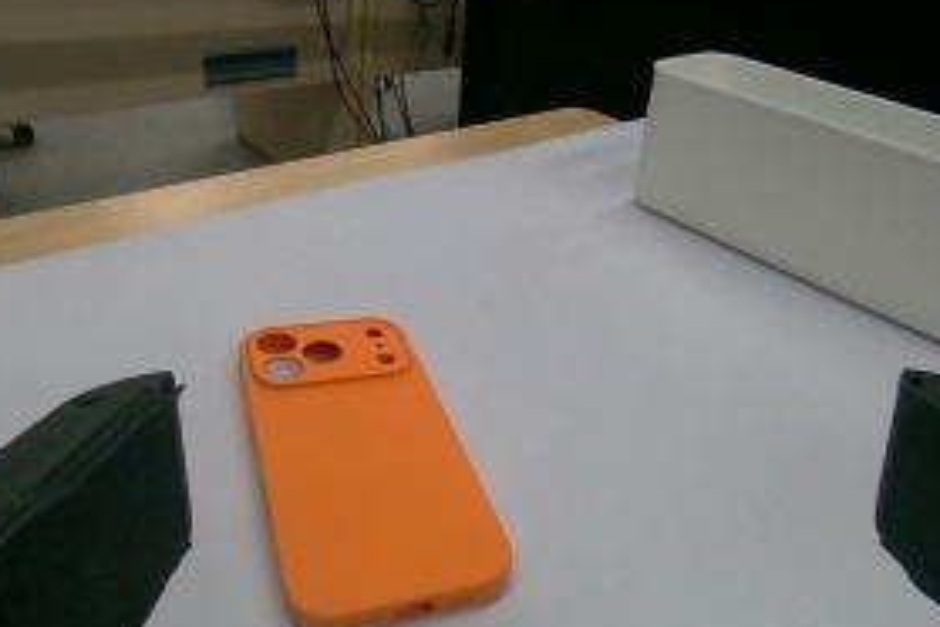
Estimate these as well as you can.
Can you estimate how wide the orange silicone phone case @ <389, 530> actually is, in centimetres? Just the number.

7.5

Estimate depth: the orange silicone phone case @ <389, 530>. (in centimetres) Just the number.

24.4

